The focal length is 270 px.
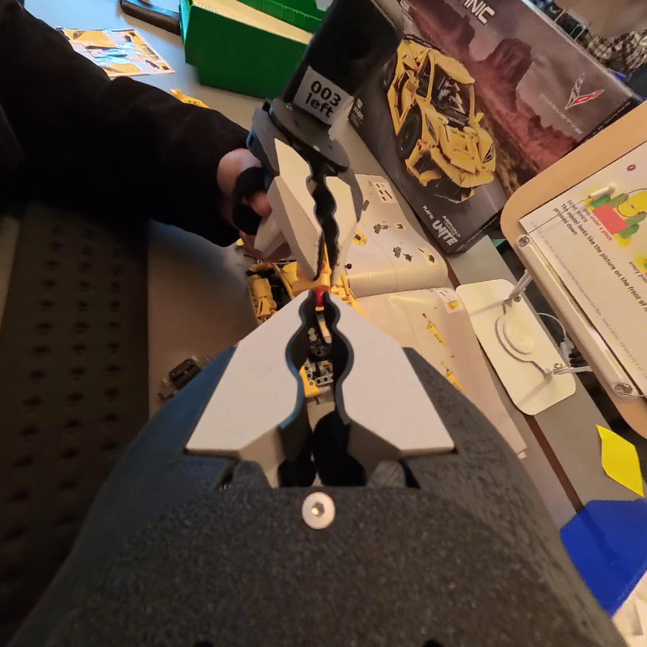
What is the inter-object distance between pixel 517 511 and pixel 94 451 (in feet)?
0.899

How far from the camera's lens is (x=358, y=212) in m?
0.202

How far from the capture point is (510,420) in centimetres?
38.7

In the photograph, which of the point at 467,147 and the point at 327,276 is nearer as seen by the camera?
the point at 327,276

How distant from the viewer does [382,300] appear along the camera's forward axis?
1.267 ft

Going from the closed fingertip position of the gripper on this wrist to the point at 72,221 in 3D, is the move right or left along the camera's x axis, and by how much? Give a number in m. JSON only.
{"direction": "left", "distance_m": 0.256}

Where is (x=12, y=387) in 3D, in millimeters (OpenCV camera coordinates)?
(-236, 49, 206)

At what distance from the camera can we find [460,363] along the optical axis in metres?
0.394

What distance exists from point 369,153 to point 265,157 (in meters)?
0.494

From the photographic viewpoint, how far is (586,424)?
433mm

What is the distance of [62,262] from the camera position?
257 millimetres

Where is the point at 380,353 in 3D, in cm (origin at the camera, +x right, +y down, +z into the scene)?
(1.9, 1.0, 9.3)

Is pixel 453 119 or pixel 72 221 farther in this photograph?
pixel 453 119

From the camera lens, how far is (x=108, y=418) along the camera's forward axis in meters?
0.223

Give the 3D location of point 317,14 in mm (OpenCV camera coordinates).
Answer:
(-12, -654, 575)

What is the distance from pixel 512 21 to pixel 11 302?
630 mm

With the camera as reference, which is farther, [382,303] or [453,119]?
[453,119]

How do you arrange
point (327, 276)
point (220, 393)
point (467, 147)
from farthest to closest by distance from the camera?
point (467, 147)
point (327, 276)
point (220, 393)

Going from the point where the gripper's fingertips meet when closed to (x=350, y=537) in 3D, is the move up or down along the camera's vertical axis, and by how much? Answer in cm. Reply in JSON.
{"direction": "down", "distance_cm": 5.2}

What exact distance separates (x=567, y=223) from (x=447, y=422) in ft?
1.286

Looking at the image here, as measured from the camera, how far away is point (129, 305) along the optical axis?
0.885 feet

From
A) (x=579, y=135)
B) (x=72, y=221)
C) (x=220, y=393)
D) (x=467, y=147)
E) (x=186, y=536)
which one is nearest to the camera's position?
(x=186, y=536)

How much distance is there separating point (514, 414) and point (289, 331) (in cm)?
43.2

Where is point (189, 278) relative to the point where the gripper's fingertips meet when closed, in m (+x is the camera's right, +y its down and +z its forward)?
(-0.157, -0.038, 0.169)

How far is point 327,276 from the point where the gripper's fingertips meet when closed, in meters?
0.012

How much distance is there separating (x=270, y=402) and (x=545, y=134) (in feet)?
1.584

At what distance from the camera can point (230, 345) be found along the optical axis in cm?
30.2
